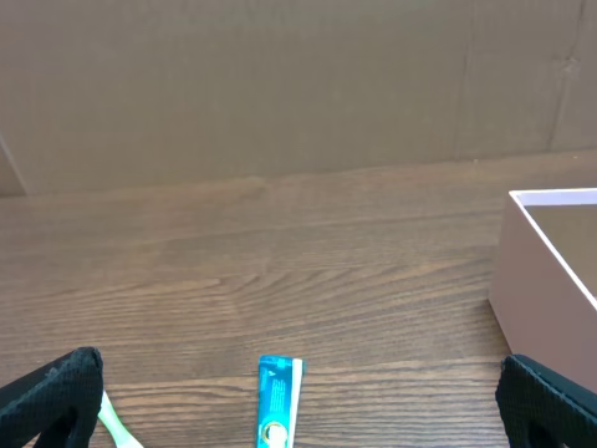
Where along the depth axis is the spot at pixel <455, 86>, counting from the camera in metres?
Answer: That's 0.55 m.
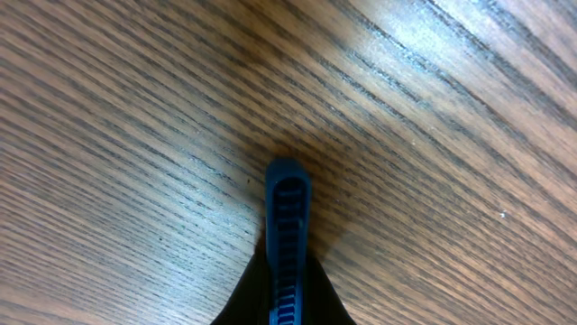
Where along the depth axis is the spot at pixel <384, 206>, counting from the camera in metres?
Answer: That's 0.08 m.
